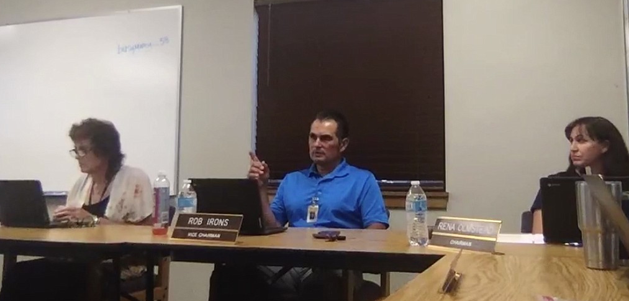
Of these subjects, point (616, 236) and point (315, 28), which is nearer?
point (616, 236)

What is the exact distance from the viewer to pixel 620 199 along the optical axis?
117 cm

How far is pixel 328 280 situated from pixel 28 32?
294 cm

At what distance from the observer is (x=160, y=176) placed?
2226mm

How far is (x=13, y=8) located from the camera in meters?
3.73

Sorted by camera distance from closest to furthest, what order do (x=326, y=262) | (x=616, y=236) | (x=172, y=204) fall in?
(x=616, y=236) → (x=326, y=262) → (x=172, y=204)

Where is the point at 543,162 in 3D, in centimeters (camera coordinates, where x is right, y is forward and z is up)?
(115, 278, -6)

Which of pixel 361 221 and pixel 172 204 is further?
pixel 172 204

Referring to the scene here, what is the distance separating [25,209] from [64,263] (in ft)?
0.83

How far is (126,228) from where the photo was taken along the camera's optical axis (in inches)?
82.0

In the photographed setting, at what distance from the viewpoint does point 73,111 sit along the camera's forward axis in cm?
351

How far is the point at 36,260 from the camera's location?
84.1 inches

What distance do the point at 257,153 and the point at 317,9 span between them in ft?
2.98

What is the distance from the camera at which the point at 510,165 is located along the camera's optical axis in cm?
282

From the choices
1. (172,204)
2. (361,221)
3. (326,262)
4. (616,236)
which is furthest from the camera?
(172,204)

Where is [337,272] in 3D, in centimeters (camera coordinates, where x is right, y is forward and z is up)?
(8, 183, -41)

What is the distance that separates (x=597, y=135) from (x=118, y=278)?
6.43 feet

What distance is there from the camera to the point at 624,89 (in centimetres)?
270

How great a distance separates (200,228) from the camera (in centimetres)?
169

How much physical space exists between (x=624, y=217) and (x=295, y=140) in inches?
89.5

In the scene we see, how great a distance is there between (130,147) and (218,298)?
70.3 inches

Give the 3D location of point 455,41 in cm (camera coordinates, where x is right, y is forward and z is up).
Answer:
(75, 293, 58)

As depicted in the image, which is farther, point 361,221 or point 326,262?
point 361,221
